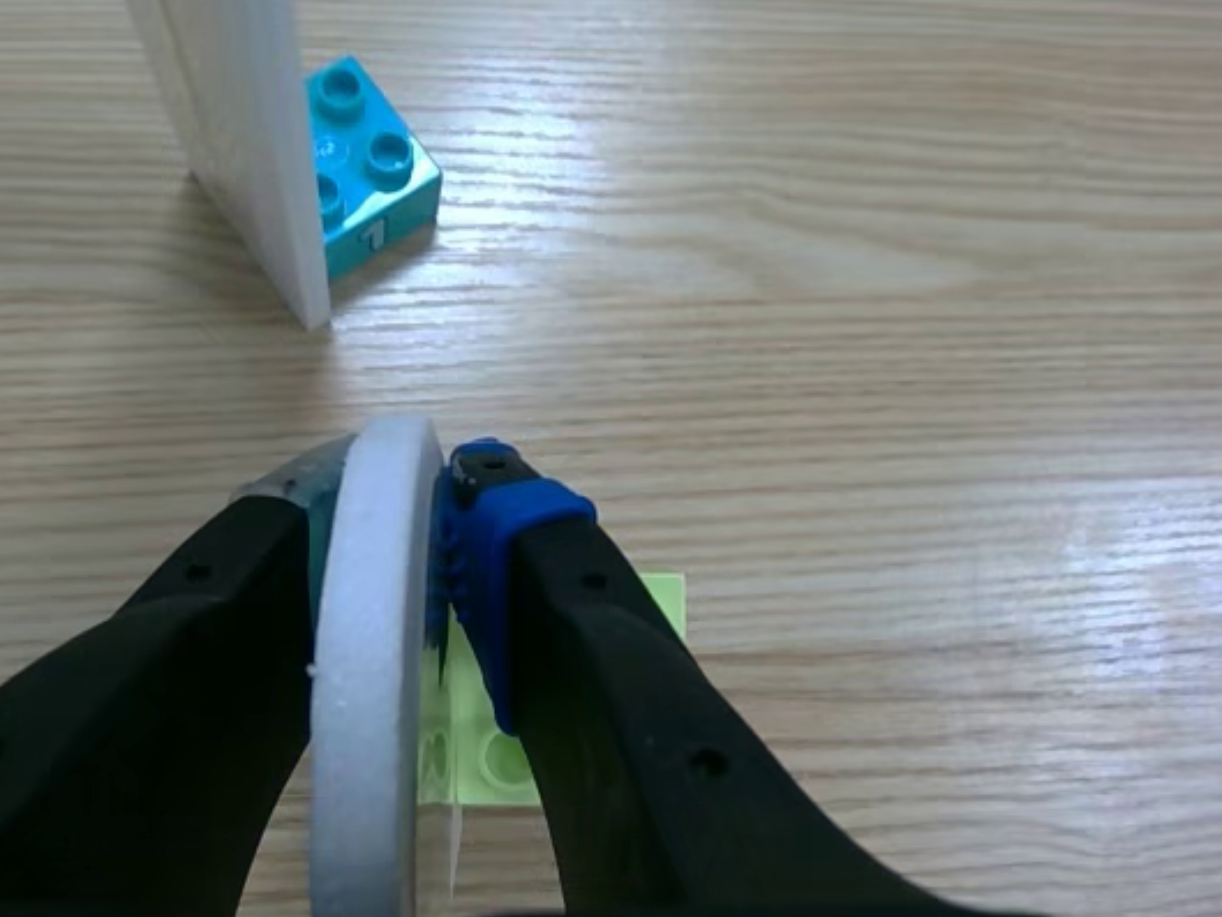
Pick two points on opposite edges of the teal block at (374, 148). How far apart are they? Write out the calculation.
Real size ≈ 3.6 cm
Edge pixels: (366, 72), (386, 245)
Size in the image = √((386 − 366)² + (245 − 72)²) = 174 px
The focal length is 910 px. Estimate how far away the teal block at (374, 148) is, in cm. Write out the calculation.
Distance from the camera = focal length × real size ÷ size in the image = 910 × 3.6 ÷ 174 = 18.8 cm
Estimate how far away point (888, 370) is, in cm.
21.9
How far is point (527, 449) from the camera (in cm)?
20.3
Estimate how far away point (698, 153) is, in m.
0.224
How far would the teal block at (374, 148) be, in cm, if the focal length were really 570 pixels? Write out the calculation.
Distance from the camera = focal length × real size ÷ size in the image = 570 × 3.6 ÷ 174 = 11.8 cm
